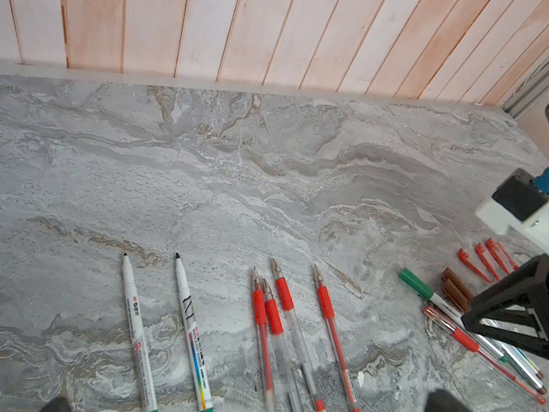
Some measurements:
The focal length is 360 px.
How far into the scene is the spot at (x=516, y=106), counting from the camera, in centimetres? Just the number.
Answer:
84.4
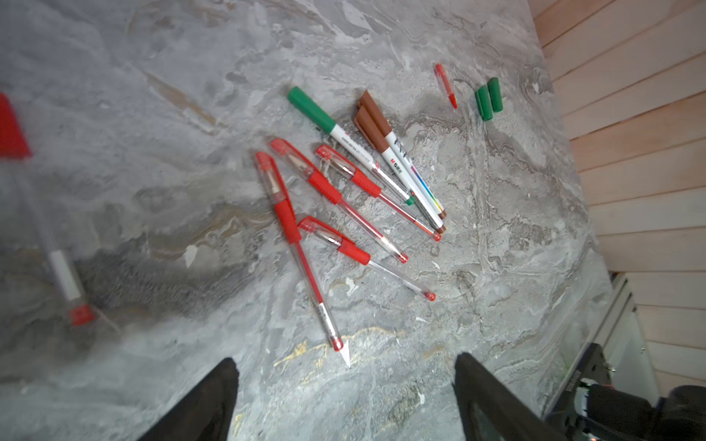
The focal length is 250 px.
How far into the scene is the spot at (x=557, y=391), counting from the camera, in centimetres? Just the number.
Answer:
34.3
